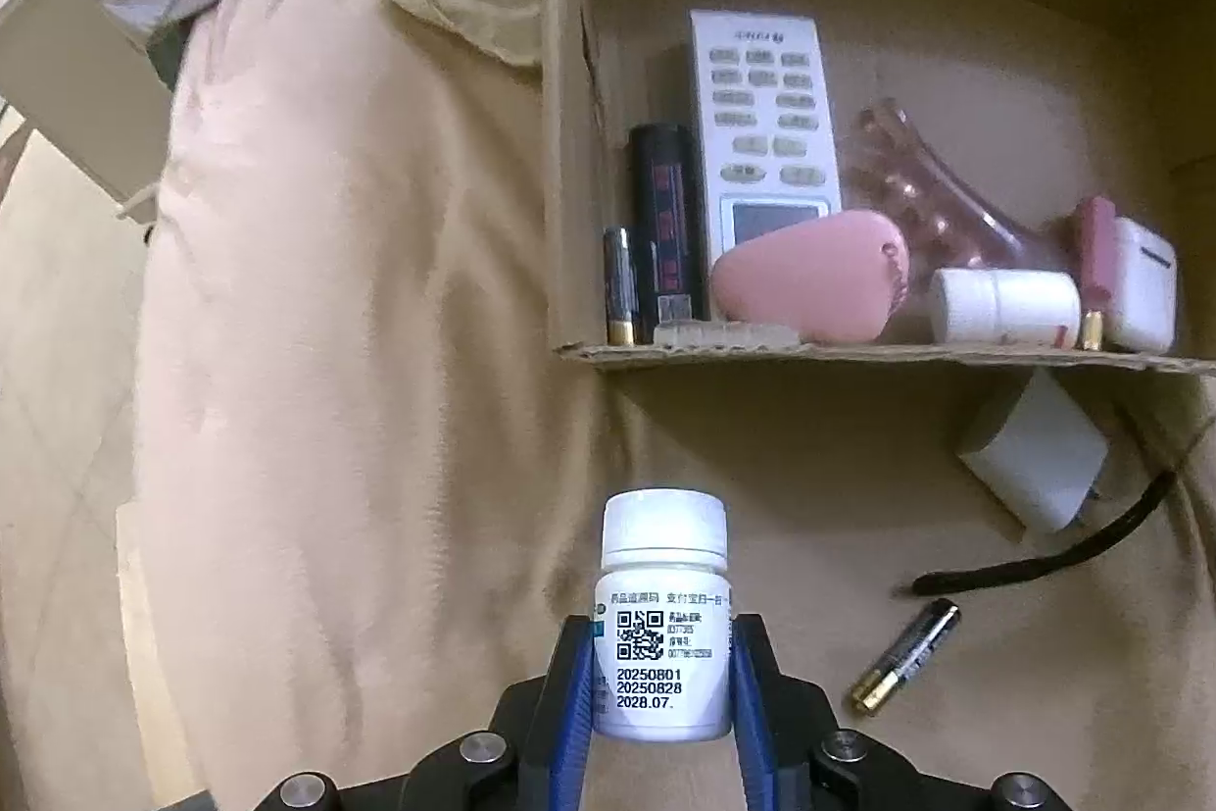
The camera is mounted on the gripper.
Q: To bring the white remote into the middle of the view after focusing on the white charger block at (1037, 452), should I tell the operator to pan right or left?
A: Left
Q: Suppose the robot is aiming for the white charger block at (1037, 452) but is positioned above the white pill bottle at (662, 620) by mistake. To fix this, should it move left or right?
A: Right
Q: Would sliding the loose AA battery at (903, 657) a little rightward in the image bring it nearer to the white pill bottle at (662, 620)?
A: No
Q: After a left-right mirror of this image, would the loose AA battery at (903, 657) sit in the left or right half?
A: Left
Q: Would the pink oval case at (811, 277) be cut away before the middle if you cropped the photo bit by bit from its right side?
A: Yes
